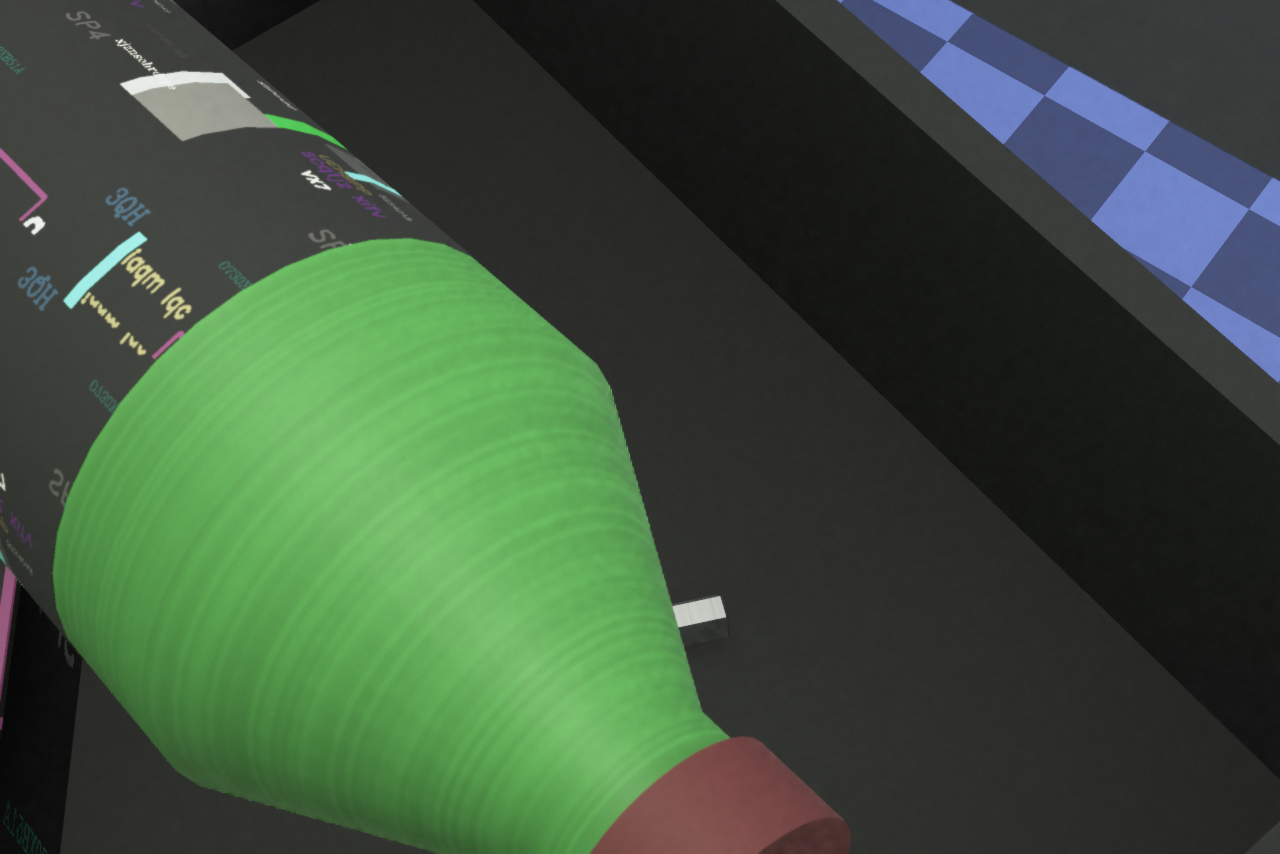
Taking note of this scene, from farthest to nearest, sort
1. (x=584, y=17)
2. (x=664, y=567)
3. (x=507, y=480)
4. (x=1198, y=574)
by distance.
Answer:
(x=584, y=17) > (x=664, y=567) > (x=1198, y=574) > (x=507, y=480)

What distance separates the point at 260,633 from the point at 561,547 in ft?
0.109

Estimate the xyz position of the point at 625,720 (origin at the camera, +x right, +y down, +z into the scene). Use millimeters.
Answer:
(-2, 31, 212)

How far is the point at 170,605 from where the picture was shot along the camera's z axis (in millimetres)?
215

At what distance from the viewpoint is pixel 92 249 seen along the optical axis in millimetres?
232

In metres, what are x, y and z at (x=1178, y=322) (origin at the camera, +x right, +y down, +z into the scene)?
(0.077, -0.015, 0.286)

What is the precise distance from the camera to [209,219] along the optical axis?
0.232 metres

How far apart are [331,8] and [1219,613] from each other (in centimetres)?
21.4

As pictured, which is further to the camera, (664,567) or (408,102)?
(408,102)

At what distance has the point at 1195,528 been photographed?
0.305 meters

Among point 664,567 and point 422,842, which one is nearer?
point 422,842

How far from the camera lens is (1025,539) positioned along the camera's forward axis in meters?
0.349

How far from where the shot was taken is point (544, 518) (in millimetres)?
218

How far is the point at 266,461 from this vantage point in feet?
0.695

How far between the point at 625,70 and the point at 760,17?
5.4cm

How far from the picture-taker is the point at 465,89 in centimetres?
39.8

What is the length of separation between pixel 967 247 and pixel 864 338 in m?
0.048

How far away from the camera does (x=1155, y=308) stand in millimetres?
287

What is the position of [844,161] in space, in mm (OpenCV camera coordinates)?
(33, -43, 327)

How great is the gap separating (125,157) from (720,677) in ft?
0.466

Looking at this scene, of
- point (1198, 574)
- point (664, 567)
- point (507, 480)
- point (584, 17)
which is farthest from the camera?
point (584, 17)

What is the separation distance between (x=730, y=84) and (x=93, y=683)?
147mm

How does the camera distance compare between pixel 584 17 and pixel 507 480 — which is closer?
pixel 507 480
